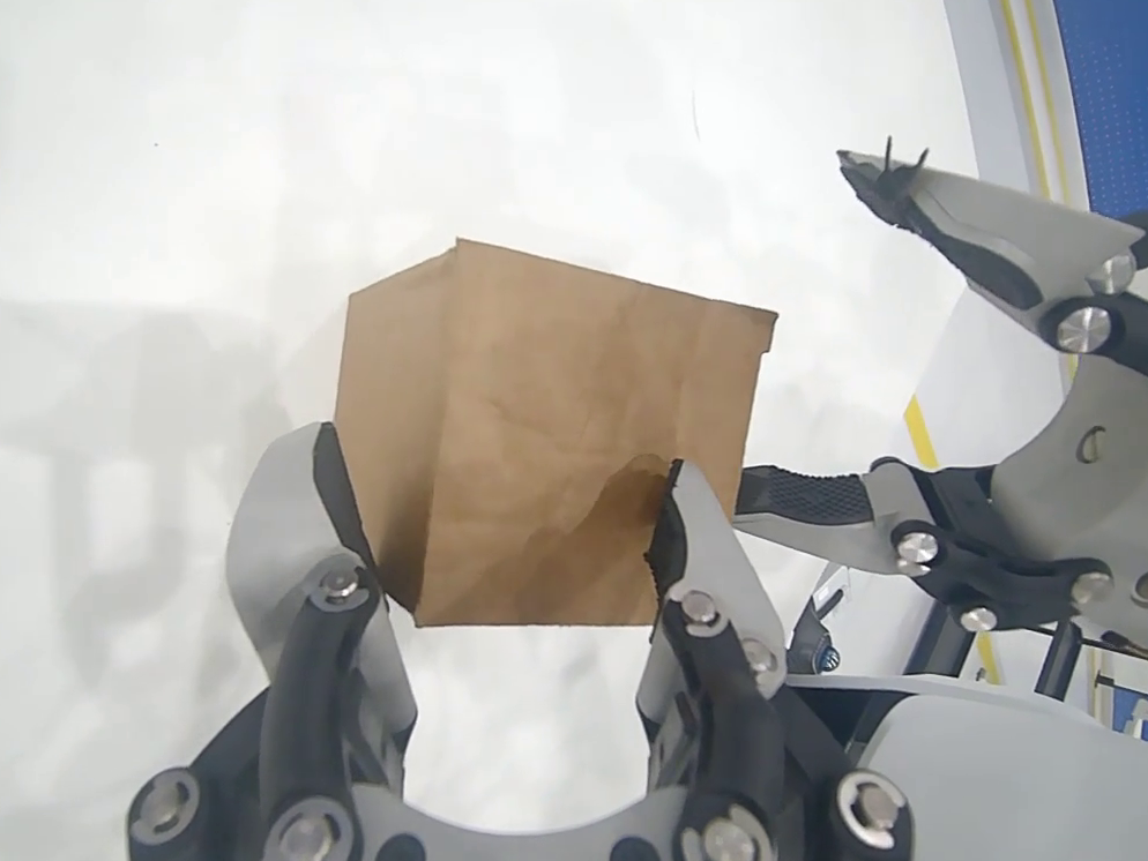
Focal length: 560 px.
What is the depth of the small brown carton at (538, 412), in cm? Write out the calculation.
Actual size ~ 8.0 cm
Opposite edges: (488, 624), (574, 266)
Size in pixels = sqrt((574 - 488)**2 + (624 - 266)**2) = 368 px
Distance = focal length * actual size / size in pixels = 560 * 8.0 / 368 = 12.2 cm
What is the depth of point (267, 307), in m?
0.162
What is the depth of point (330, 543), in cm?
9.7
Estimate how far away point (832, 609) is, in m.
1.519
